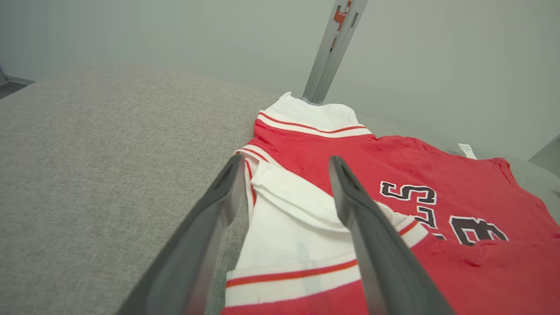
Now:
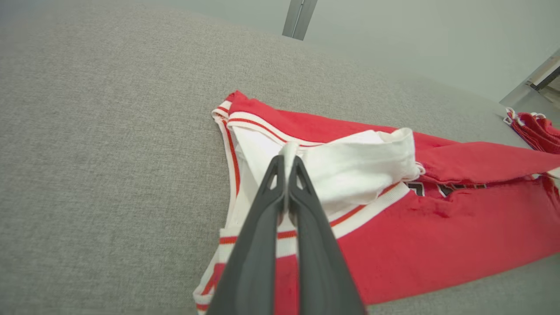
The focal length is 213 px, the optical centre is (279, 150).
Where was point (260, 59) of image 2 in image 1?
hidden
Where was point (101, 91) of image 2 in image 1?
[105, 211]
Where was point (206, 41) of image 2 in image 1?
[234, 123]
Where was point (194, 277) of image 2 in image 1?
out of view
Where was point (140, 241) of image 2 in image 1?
out of view
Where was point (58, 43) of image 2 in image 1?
[65, 132]
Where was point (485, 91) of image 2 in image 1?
[517, 147]
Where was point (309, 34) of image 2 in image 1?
[332, 91]
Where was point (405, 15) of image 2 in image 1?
[432, 75]
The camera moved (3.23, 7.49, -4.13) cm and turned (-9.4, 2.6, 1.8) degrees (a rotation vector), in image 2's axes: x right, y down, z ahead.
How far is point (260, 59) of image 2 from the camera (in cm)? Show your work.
In image 1: hidden, so can't triangulate
Depth ~ 28.5 cm
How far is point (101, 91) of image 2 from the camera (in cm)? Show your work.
In image 1: (105, 211)
Lens distortion: too large to triangulate
Depth ~ 18.3 cm
